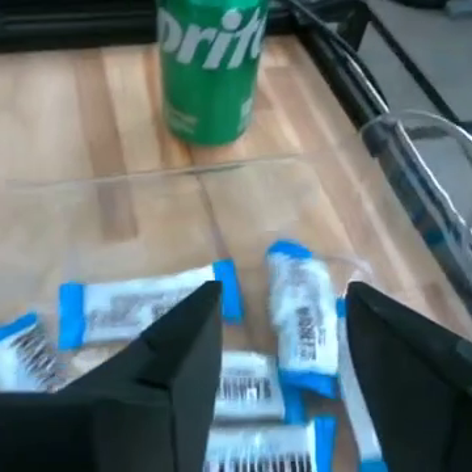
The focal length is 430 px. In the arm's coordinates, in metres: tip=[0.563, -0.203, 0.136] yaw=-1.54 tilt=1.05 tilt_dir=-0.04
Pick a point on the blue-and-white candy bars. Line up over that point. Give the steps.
Blue-and-white candy bars: at (146, 304)
Going straight down, the gripper lands at: (248, 427)
Error right in the image ≈ -0.054 m
Error up in the image ≈ 0.055 m
Image right, in the arm's axes = (cos(yaw), sin(yaw)) = (cos(-1.54), sin(-1.54)) = (0.031, -1.000)
Image up, in the arm's axes = (-sin(yaw), cos(yaw)) = (1.000, 0.031)
Move = error right * image right + error up * image up = -0.054 * (0.031, -1.000) + 0.055 * (1.000, 0.031) = (0.053, 0.056) m
Goal = tip + move = (0.563, -0.203) + (0.053, 0.056) = (0.616, -0.147) m
Length of the move = sqrt(0.053^2 + 0.056^2) = 0.077 m
Lined up already (within 0.02 m)? 0.077 >= 0.02, so no
